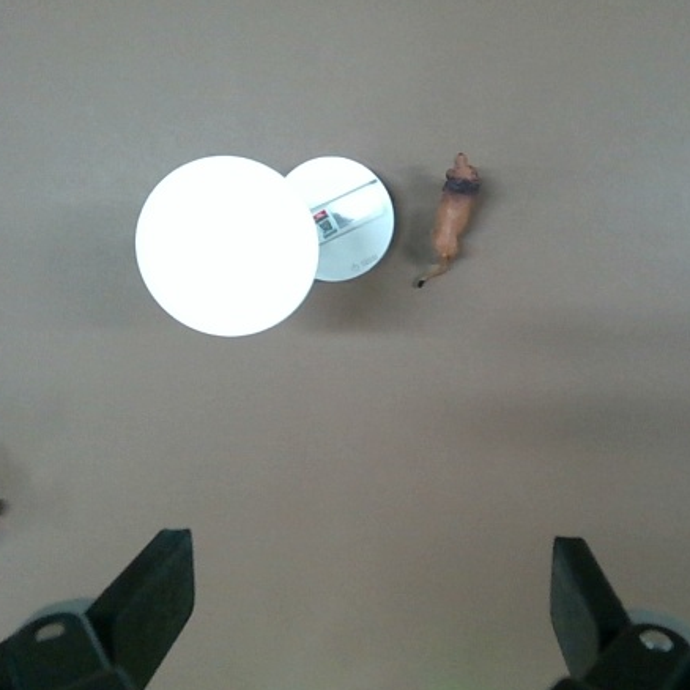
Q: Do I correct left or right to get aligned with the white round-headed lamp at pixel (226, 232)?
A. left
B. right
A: A. left
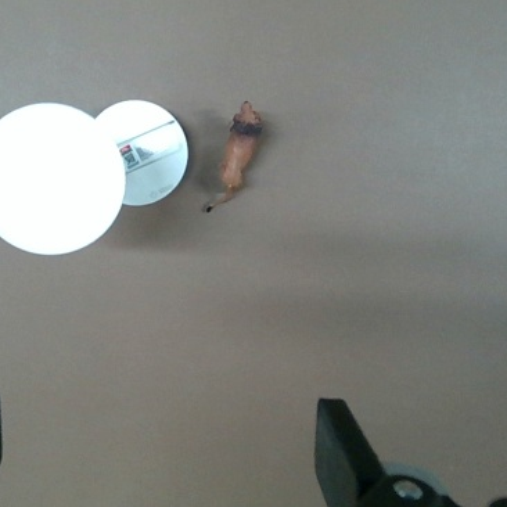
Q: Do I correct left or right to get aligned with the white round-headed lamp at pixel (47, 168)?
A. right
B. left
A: B. left
